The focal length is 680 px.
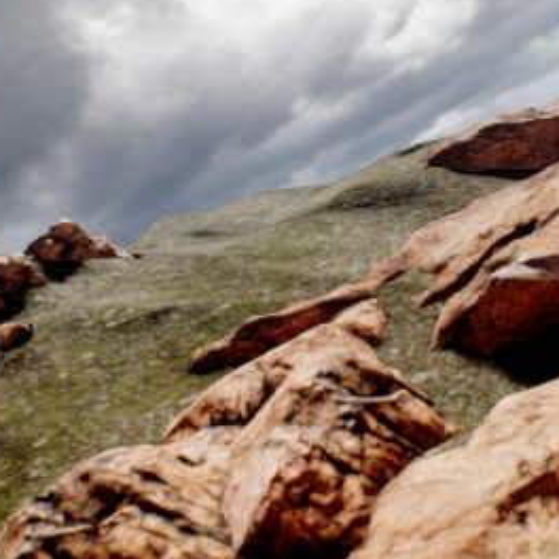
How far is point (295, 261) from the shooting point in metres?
79.2

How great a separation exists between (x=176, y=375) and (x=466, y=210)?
36.6 meters

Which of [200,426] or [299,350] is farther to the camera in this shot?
[299,350]

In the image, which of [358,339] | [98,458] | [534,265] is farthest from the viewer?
[358,339]

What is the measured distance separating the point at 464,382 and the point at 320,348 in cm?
1170

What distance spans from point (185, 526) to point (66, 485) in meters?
6.99

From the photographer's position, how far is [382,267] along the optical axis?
224 ft

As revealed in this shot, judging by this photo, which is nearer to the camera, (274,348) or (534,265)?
(534,265)

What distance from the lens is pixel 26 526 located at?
36344 millimetres

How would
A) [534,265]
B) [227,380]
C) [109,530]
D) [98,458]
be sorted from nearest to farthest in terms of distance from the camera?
[109,530] → [98,458] → [534,265] → [227,380]

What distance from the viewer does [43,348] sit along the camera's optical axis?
238 ft

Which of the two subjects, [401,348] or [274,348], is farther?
[274,348]

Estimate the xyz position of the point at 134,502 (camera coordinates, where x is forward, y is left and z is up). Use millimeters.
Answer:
(36975, 7539, -11347)

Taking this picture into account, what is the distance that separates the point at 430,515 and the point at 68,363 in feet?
147

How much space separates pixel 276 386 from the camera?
5236 centimetres

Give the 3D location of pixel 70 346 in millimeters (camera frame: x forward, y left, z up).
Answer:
(71813, 21694, -6616)

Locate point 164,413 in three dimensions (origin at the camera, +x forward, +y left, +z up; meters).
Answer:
(55.37, 9.14, -10.33)

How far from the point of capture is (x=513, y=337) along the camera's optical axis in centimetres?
4968

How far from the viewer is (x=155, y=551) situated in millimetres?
35069

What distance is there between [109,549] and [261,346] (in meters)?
28.4

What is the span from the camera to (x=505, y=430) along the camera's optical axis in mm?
37210

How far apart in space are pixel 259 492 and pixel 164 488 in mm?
6167

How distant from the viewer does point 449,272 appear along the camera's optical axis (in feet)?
198
